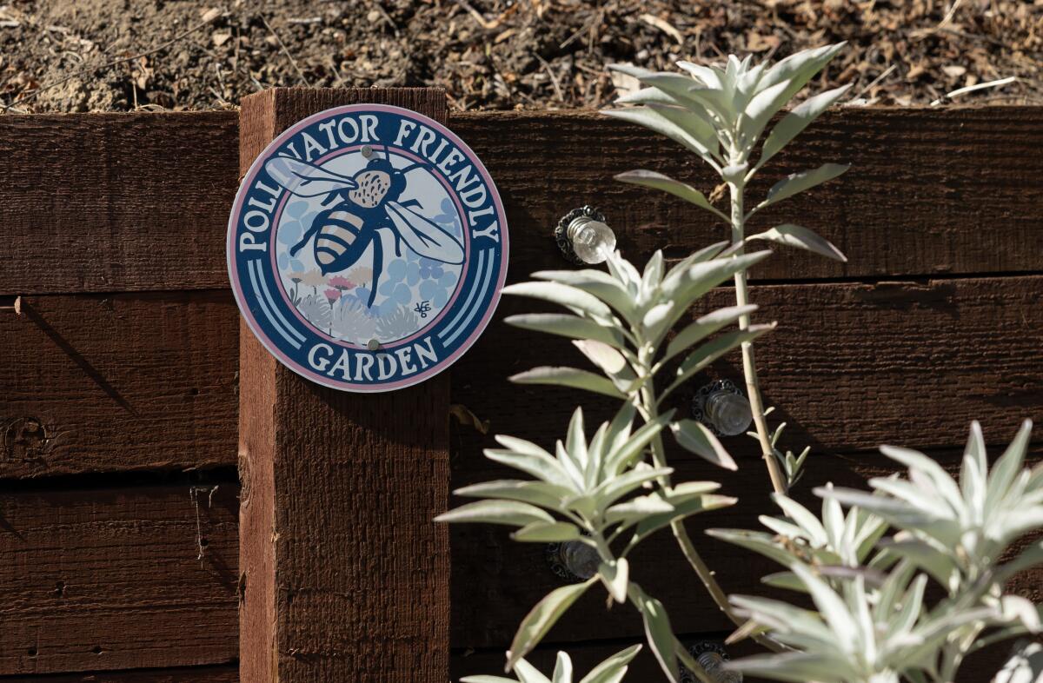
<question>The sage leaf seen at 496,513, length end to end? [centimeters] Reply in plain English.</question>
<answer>The real-world length of the sage leaf seen at 496,513 comes to approximately 8 cm.</answer>
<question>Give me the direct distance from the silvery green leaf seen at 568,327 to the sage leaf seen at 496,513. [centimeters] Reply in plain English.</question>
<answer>The real-world distance between the silvery green leaf seen at 568,327 and the sage leaf seen at 496,513 is approximately 14 cm.</answer>
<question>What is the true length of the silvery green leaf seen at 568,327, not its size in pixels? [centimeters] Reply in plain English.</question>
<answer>The length of the silvery green leaf seen at 568,327 is about 8 cm.</answer>
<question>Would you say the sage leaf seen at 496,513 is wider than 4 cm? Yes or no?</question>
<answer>No</answer>
